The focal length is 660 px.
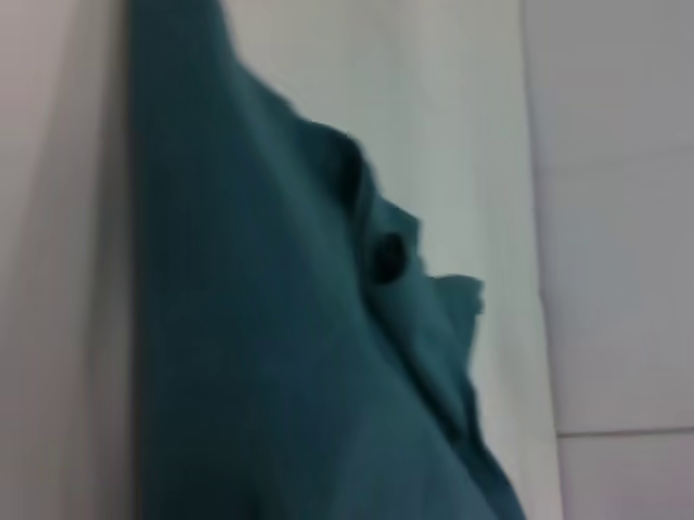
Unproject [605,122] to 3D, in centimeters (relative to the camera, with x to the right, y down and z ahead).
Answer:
(38.7, -20.6, 97.1)

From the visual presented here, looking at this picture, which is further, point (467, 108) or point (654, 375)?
point (654, 375)

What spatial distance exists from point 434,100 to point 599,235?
472 millimetres

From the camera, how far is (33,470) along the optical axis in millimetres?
161

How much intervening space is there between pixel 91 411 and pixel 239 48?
0.556 ft

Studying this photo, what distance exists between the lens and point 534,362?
0.798m

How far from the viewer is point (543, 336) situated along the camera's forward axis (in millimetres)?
889

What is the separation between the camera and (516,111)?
93.9 centimetres

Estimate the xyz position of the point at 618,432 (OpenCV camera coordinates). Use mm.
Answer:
(347, 210, 830)

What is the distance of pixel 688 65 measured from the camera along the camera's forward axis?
3.074ft

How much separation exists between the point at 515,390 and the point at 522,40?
2.083 ft

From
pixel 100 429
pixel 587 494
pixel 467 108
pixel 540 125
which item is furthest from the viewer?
pixel 540 125

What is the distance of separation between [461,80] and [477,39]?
133 mm

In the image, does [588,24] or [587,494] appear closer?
[587,494]

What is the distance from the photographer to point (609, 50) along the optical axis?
3.295 ft

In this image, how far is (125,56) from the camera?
0.214 m

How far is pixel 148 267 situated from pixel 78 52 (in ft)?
0.221

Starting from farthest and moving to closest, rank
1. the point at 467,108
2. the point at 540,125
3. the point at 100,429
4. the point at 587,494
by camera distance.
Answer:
the point at 540,125 > the point at 587,494 > the point at 467,108 > the point at 100,429

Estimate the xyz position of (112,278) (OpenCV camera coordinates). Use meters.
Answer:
(-0.066, 0.004, 0.194)

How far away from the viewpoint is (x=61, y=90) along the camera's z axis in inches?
7.55

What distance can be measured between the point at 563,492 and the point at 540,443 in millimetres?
120

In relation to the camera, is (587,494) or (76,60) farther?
(587,494)

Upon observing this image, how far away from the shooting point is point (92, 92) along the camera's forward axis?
202 millimetres
